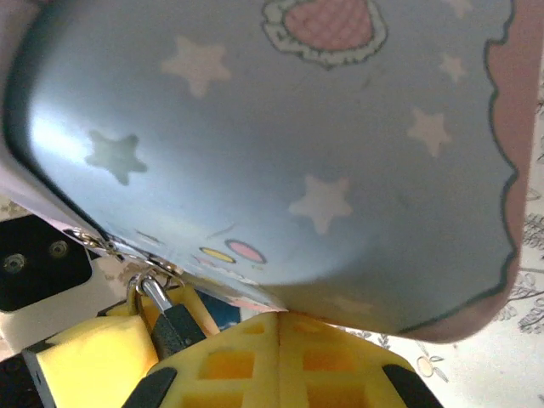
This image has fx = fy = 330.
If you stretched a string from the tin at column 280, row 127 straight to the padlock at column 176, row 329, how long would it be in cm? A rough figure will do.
7
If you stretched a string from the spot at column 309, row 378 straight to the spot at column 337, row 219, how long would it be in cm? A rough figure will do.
3
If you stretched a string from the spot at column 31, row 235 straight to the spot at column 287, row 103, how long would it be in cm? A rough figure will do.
16
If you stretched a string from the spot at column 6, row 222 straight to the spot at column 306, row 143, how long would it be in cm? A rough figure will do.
17
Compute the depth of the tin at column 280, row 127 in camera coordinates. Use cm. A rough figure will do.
5
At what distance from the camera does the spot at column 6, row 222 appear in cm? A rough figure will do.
15
